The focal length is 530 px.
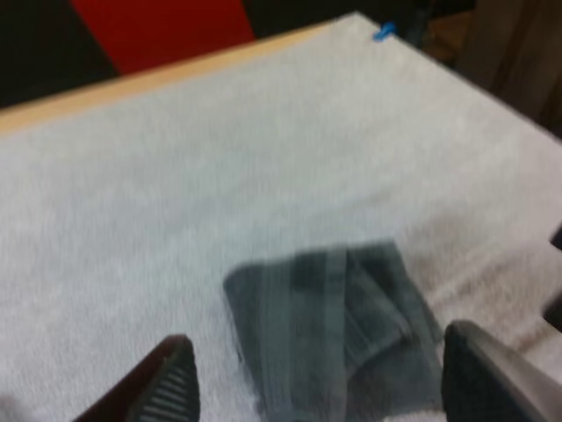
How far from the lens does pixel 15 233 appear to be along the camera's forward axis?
0.429 m

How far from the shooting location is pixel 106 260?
44.1 cm

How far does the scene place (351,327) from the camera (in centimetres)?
41.7

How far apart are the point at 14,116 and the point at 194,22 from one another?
0.484 metres

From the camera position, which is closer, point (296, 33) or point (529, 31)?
point (296, 33)

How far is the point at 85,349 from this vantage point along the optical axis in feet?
1.297

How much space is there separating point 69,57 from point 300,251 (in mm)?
604

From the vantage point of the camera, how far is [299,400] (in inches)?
14.91

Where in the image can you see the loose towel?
(338,326)

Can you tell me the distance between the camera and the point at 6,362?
383 millimetres

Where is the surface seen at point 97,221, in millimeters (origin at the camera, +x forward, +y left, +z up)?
(451, 164, -1)

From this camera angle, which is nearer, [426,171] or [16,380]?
[16,380]

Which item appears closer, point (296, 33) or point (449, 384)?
point (449, 384)

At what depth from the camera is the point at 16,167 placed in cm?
46.9

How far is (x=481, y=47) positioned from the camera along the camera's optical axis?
0.968m

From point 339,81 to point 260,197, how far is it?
198 mm

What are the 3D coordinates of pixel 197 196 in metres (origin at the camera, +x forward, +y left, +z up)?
(0.470, 0.084, 0.021)

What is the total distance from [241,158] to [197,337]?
17.9cm
